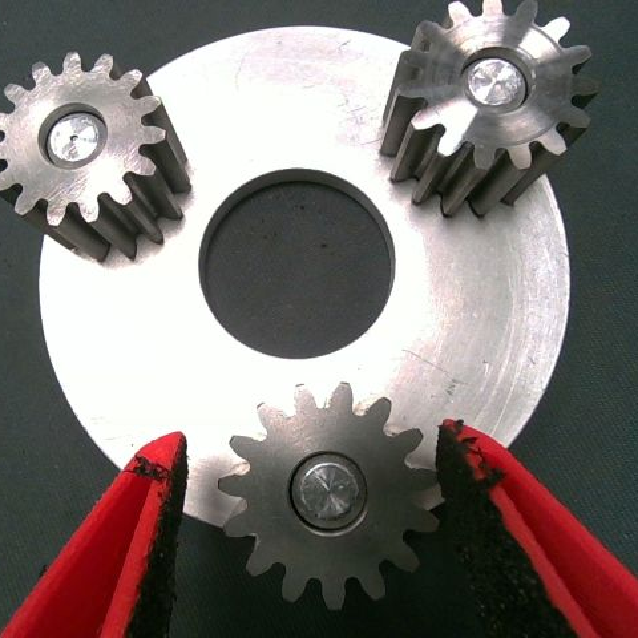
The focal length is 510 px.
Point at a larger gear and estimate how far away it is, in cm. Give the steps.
Pixel: (488, 96)
Opposite edges: (416, 34), (545, 167)
Span in the image = √((545 − 416)² + (167 − 34)²) = 185 px
True span ≈ 4.1 cm
Distance from the camera = focal length × true span / span in the image = 510 × 4.1 / 185 = 11.3 cm
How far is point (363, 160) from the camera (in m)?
0.134
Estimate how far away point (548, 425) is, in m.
0.124
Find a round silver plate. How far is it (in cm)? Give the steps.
Pixel: (275, 105)
Opposite edges: (46, 331), (550, 190)
Span in the image = √((550 − 46)² + (331 − 190)²) = 523 px
True span ≈ 13.3 cm
Distance from the camera = focal length × true span / span in the image = 510 × 13.3 / 523 = 13.0 cm
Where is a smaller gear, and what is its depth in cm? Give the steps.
Pixel: (328, 485)
Opposite edges: (325, 406), (331, 608)
Span in the image = √((331 − 325)² + (608 − 406)²) = 202 px
True span ≈ 3.6 cm
Distance from the camera = focal length × true span / span in the image = 510 × 3.6 / 202 = 9.1 cm
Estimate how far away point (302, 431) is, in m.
0.097
